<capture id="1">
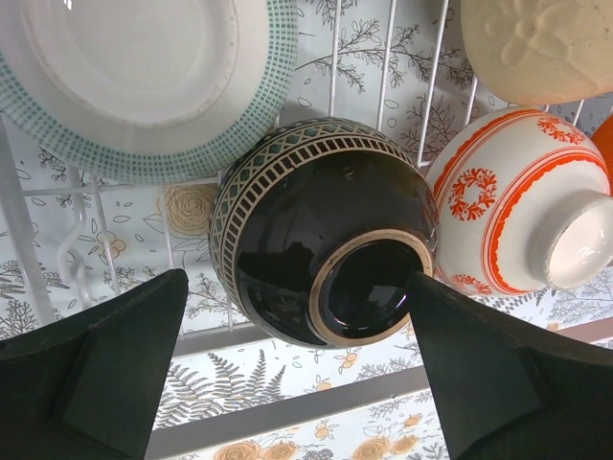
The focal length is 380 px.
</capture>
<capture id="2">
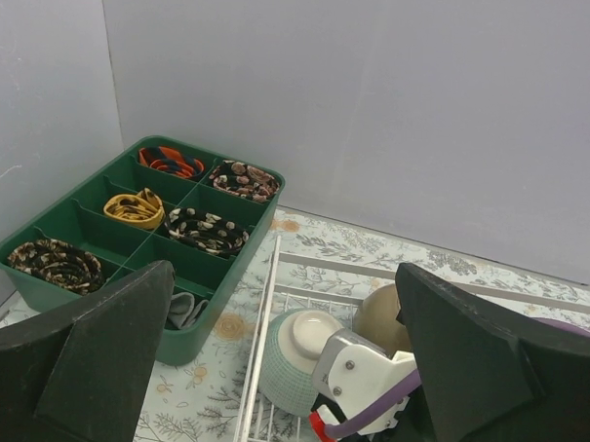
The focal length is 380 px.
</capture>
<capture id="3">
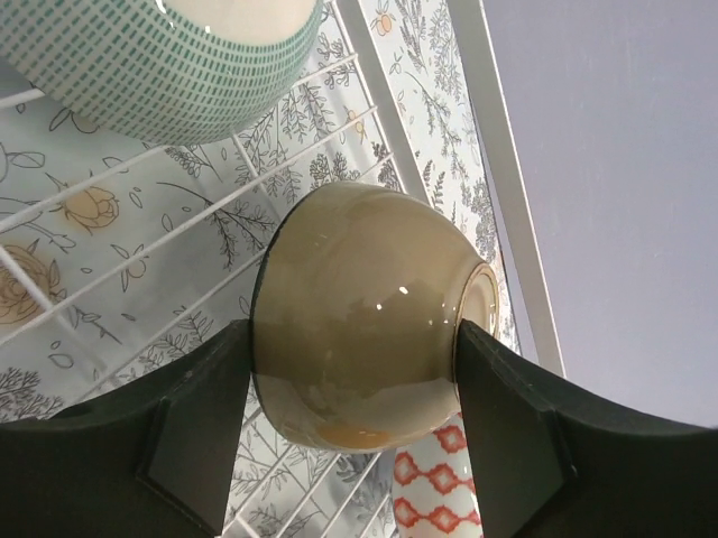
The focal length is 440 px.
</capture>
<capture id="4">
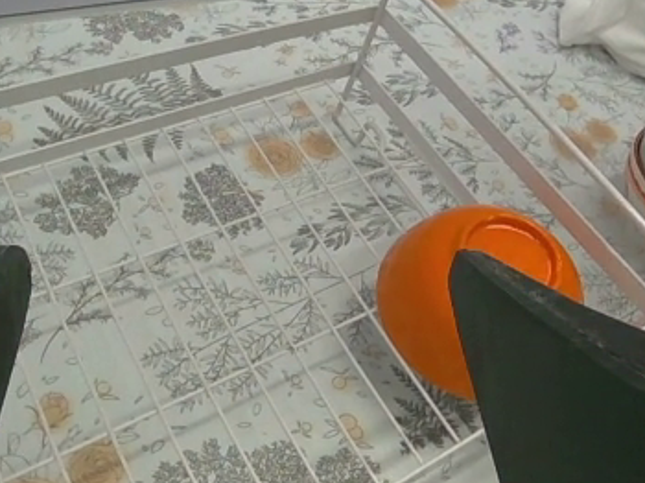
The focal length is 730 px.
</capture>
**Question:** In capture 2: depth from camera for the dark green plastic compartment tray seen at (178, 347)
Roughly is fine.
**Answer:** 373 mm.

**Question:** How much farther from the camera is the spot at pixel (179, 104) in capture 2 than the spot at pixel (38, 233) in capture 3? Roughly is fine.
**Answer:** 443 mm.

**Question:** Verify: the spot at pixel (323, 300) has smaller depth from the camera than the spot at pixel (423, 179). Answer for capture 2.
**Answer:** Yes.

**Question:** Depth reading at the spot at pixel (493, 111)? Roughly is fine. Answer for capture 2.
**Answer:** 519 mm.

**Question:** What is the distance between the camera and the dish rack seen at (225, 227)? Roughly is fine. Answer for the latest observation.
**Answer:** 480 mm.

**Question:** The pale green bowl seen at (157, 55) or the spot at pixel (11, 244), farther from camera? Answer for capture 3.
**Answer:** The spot at pixel (11, 244).

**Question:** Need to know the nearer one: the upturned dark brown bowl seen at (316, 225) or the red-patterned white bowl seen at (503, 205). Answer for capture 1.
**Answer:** The upturned dark brown bowl.

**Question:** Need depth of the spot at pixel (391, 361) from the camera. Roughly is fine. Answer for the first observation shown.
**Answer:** 334 mm.

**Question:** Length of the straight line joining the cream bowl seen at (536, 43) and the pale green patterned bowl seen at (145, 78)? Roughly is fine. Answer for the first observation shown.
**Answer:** 154 mm.

